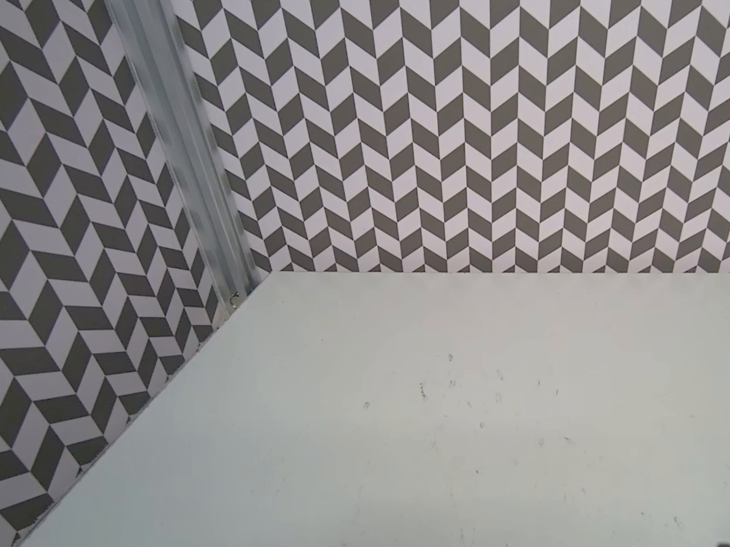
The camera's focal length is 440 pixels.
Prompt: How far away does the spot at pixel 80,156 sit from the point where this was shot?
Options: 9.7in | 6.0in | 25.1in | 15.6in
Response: 15.6in

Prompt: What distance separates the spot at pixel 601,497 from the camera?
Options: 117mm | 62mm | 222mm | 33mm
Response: 222mm

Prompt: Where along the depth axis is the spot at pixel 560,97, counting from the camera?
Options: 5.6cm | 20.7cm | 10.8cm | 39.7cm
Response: 39.7cm

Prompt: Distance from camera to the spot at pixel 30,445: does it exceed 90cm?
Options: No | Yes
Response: No

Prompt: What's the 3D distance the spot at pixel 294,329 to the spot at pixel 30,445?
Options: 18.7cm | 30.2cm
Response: 18.7cm

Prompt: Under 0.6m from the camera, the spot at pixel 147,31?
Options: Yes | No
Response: Yes

